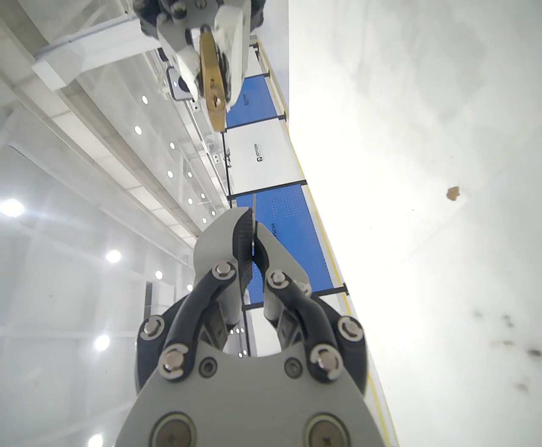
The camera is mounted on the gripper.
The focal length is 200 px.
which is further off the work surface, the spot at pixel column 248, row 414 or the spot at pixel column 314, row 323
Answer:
It's the spot at pixel column 248, row 414.
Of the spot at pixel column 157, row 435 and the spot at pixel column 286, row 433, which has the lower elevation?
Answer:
It's the spot at pixel column 286, row 433.
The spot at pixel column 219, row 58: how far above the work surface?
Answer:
It's 0.173 m up.
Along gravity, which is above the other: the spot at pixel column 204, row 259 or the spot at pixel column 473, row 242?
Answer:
It's the spot at pixel column 204, row 259.
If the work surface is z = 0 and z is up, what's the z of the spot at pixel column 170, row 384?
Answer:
It's 0.202 m up.
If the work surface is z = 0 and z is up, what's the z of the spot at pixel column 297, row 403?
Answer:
Its height is 0.168 m.
